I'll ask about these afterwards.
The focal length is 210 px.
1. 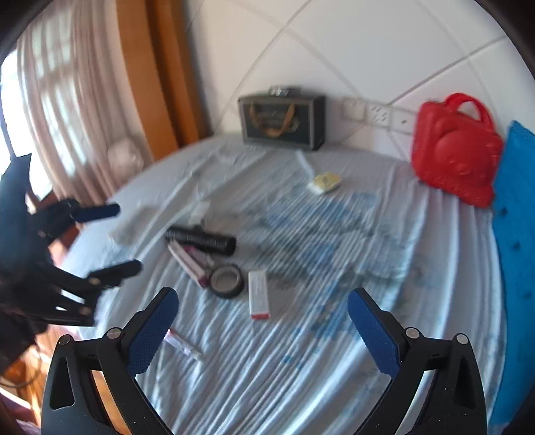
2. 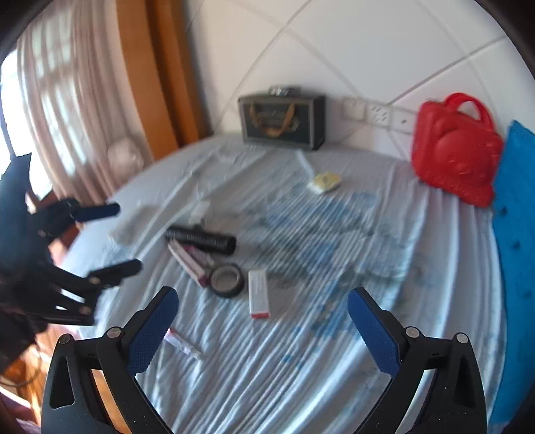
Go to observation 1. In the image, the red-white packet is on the left.
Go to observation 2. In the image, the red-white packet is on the left.
